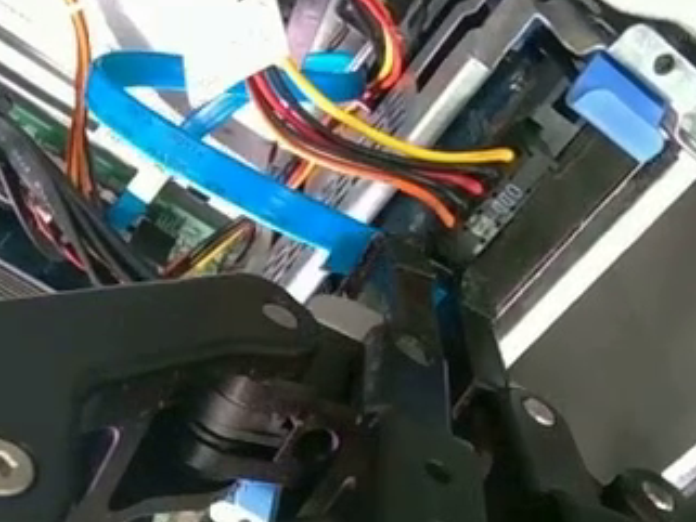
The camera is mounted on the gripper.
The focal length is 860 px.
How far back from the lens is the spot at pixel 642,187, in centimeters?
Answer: About 15.6 centimeters.
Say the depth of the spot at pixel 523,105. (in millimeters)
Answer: About 153 millimeters.
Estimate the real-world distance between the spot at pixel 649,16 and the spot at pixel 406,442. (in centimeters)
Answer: About 7.6 centimeters.
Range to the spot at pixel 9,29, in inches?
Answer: About 11.7 inches.
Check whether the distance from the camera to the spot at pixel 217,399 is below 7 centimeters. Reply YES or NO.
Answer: NO.
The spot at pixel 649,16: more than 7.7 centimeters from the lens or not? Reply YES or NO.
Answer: YES.
